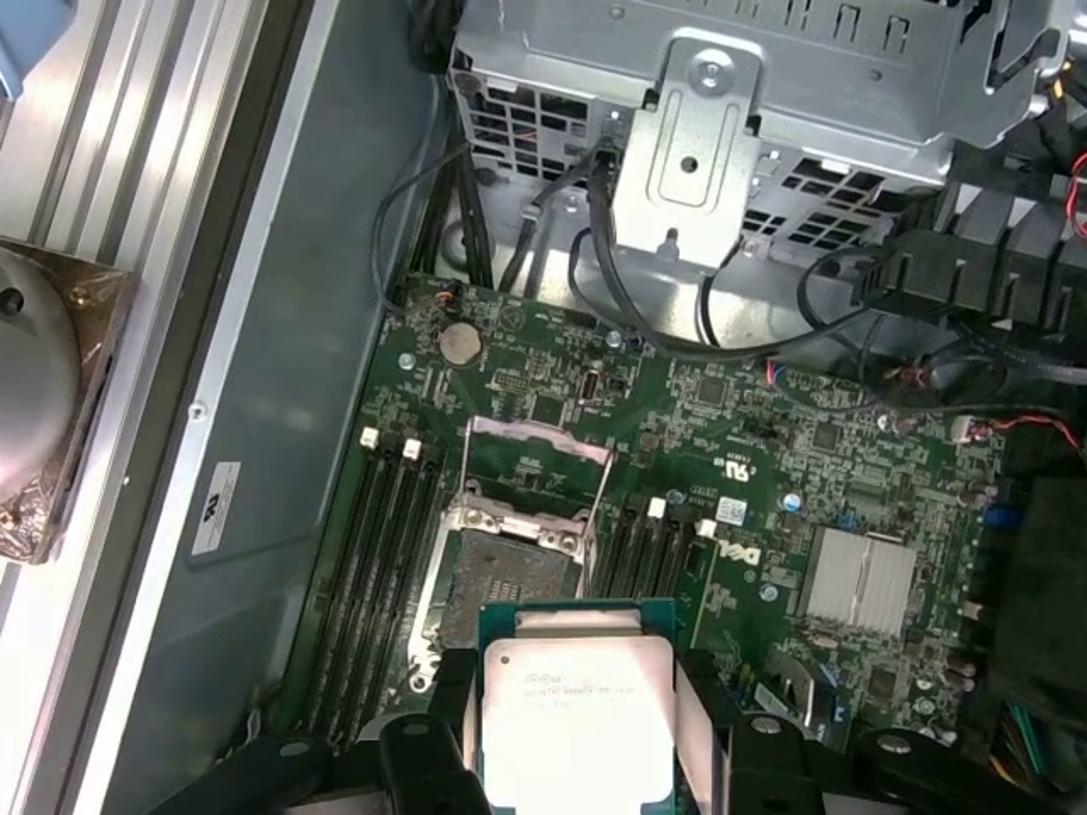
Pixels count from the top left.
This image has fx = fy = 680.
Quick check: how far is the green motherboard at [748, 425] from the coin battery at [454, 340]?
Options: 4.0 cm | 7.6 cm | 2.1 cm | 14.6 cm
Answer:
14.6 cm
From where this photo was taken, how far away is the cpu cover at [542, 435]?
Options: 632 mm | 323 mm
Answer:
323 mm
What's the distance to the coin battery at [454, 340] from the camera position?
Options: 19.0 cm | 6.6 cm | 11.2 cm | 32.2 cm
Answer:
32.2 cm
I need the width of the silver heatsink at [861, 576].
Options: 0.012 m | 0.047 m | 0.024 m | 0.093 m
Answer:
0.047 m
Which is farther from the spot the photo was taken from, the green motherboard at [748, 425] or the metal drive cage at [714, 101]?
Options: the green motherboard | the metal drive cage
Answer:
the green motherboard
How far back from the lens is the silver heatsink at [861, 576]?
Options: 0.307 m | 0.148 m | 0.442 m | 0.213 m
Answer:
0.307 m
